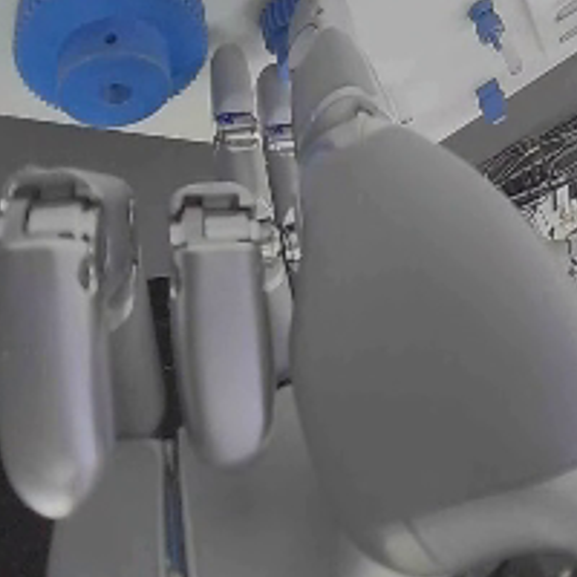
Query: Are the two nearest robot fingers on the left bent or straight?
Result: The two nearest fingers on the left are bent.
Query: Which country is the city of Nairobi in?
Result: Kenya.
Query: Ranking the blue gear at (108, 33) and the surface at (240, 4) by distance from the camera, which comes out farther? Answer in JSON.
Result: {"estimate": "surface at (240, 4)"}
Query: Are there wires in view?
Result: Yes, at the right edge.
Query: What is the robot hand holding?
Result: The hand doesn't appear to be holding anything in its palm, though one fingertip is close to a small blue part.
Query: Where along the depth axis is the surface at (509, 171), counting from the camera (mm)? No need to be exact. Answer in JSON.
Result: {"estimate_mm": 579}
